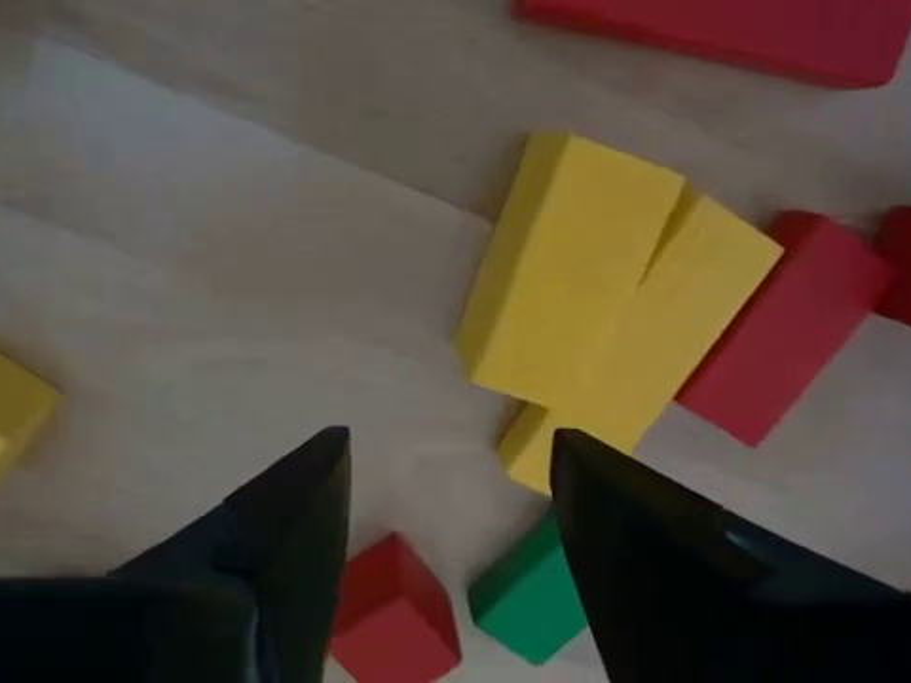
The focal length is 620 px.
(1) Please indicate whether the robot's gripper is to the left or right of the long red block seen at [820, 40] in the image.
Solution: left
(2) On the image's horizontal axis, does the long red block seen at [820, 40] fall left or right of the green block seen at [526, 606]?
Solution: right
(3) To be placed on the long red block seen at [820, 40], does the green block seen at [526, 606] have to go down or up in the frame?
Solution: up
